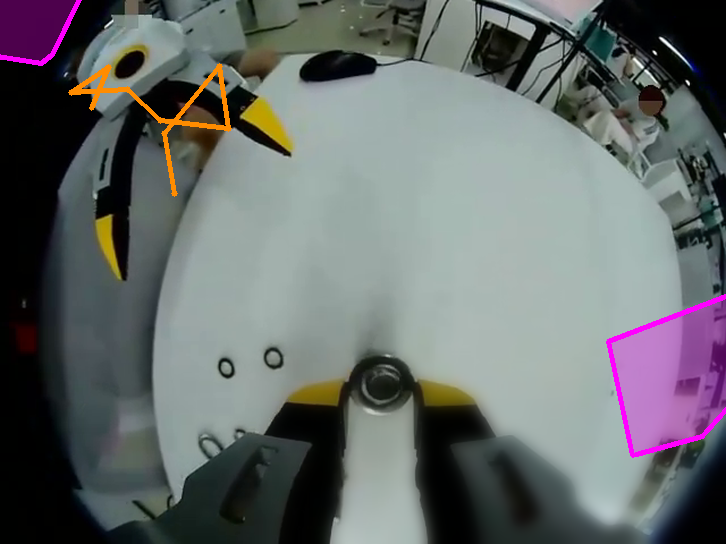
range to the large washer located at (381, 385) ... 12.2 cm
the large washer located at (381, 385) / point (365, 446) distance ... 9.7 cm
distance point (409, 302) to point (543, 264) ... 15.5 cm
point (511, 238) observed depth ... 21.1 cm
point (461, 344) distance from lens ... 18.9 cm
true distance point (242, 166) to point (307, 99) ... 12.6 cm
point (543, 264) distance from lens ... 20.8 cm
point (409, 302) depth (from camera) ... 19.4 cm
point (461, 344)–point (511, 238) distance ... 11.7 cm
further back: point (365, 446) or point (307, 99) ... point (307, 99)
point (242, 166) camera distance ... 21.4 cm
